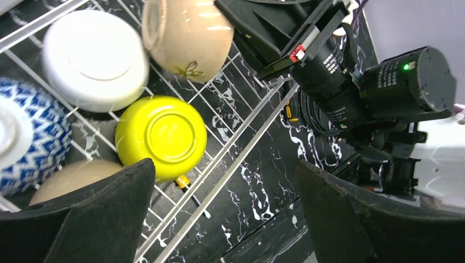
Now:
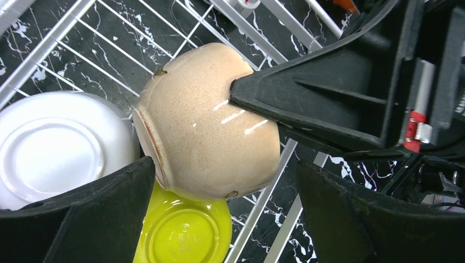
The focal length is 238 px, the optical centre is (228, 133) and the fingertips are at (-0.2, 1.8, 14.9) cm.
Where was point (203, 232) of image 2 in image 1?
[185, 133]
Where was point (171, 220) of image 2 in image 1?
[162, 118]
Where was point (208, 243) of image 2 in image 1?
[189, 142]
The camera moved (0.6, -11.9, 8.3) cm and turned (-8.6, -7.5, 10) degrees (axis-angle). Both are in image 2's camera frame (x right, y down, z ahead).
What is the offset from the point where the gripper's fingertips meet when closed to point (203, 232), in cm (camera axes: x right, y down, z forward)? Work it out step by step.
Match in image 1: (185, 133)
Lens distortion: small
With the camera's turn undone = (185, 133) rotated by (8.6, 7.5, -10) degrees = (214, 102)
Shift in y = 102 − 232 = -130 px
Pixels from centre = 102 − 133 = -31 px
Depth = (focal length × move down − pixels from centre × move ahead) ÷ shift = (238 × (-11.9) − (-31) × 8.3) ÷ (-130) = (-2832.2 − (-257.3)) ÷ (-130) = -2574.9 ÷ (-130) = 19.8 cm
Right of the camera = (x − centre x) × depth ÷ focal length = (203 − 228) × 19.8 ÷ 238 = -2.1 cm
Down from the camera = (y − centre y) × depth ÷ focal length = (232 − 133) × 19.8 ÷ 238 = 8.2 cm
Offset = (right, down, depth) − fingertips = (-2.1, 8.2, 19.8) − (-0.2, 1.8, 14.9) = (-1.9, 6.4, 4.9) cm
Between the fingers? no
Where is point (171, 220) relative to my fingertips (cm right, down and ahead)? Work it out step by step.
Match in image 1: (162, 118)
Lens distortion: small
With the camera's turn undone = (162, 118) rotated by (8.6, 7.5, -10) degrees = (189, 92)
Shift in y = 92 − 220 = -128 px
Pixels from centre = 92 − 133 = -41 px
Depth = (focal length × move down − pixels from centre × move ahead) ÷ shift = (238 × (-11.9) − (-41) × 8.3) ÷ (-128) = (-2832.2 − (-340.3)) ÷ (-128) = -2491.9 ÷ (-128) = 19.5 cm
Right of the camera = (x − centre x) × depth ÷ focal length = (171 − 228) × 19.5 ÷ 238 = -4.7 cm
Down from the camera = (y − centre y) × depth ÷ focal length = (220 − 133) × 19.5 ÷ 238 = 7.1 cm
Offset = (right, down, depth) − fingertips = (-4.7, 7.1, 19.5) − (-0.2, 1.8, 14.9) = (-4.5, 5.3, 4.6) cm
Between the fingers? no
